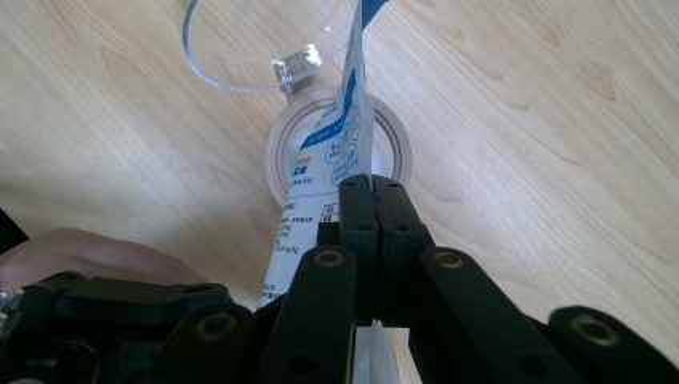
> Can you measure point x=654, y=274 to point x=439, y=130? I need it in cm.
22.0
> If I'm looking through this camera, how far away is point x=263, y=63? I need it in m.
0.277
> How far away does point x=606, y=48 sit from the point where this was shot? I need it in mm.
293
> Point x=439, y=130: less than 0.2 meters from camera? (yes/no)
No
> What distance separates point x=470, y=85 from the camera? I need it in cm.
28.6
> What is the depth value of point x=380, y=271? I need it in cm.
8.6
